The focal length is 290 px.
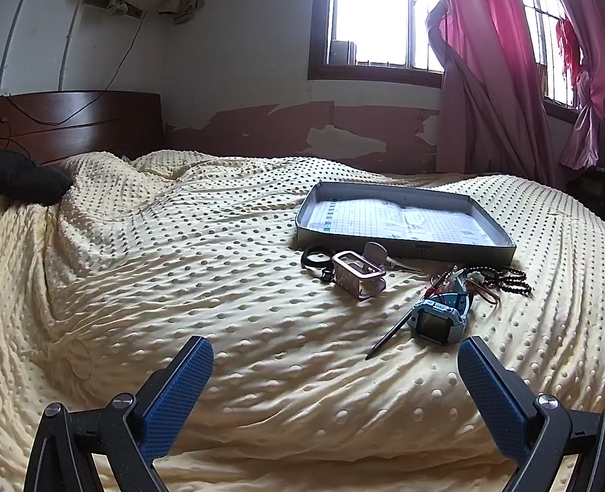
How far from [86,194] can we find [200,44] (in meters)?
1.232

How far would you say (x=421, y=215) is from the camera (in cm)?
53.5

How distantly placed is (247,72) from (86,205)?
112.3 centimetres

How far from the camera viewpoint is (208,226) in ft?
1.437

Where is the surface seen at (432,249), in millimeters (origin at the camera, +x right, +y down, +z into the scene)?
(183, 4, 380)

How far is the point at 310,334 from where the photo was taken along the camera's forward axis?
0.250 metres

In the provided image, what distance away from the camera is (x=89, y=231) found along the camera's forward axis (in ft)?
1.401

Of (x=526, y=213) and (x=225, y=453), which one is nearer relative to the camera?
(x=225, y=453)

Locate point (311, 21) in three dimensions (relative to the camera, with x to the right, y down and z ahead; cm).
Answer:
(0.7, -111.4, 112.1)

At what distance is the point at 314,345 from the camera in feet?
0.803

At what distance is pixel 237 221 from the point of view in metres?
0.471

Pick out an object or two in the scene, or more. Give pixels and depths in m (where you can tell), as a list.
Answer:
- dark bead bracelet (510,280)
- black garment (5,174)
- bedspread (189,292): 0.290 m
- blue watch (439,315): 0.245 m
- wooden headboard (57,122)
- shallow grey box lid (404,240)

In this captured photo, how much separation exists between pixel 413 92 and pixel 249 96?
806 mm

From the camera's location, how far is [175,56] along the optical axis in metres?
1.309

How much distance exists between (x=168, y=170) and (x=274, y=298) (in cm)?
75.4

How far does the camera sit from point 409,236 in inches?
18.00

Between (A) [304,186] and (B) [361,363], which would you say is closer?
(B) [361,363]
